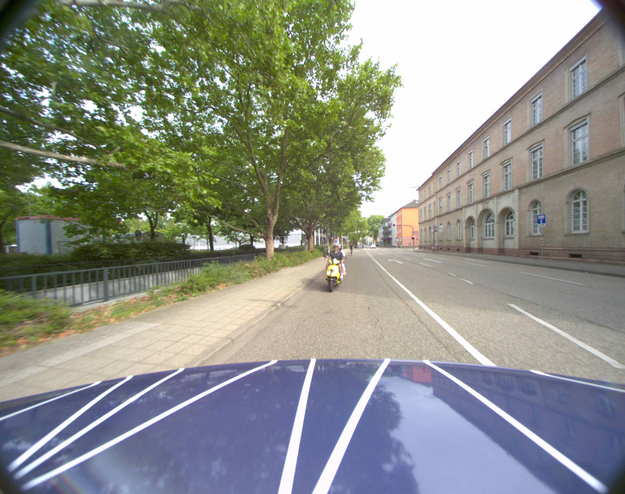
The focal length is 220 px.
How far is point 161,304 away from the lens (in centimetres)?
585

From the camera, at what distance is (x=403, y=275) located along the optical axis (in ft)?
37.9

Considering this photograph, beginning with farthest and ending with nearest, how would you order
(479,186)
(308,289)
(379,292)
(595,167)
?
(479,186) → (595,167) → (308,289) → (379,292)

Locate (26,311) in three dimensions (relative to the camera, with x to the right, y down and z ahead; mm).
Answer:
(-4854, 1039, 3705)

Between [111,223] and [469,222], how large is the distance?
33.8 metres

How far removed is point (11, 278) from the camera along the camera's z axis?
24.6ft

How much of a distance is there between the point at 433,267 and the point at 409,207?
57.4 meters

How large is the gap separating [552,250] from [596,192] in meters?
4.36

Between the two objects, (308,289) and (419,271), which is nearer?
(308,289)

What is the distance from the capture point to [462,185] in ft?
93.7

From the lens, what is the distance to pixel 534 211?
683 inches

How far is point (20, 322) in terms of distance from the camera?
354 cm

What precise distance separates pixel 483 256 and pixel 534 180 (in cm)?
769

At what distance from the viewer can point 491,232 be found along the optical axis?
23.4 m

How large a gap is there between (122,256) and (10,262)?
11.2 feet

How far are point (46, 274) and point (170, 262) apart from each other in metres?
5.47

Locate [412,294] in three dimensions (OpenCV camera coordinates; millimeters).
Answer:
(3238, 1473, 7222)

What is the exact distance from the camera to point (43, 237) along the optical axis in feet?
42.0

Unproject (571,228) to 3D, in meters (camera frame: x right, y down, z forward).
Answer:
(16.71, -1.35, 14.23)

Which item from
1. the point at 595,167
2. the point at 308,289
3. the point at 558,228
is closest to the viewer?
the point at 308,289

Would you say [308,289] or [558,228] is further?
[558,228]

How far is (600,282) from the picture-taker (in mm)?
8363

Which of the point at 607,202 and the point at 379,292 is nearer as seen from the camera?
the point at 379,292
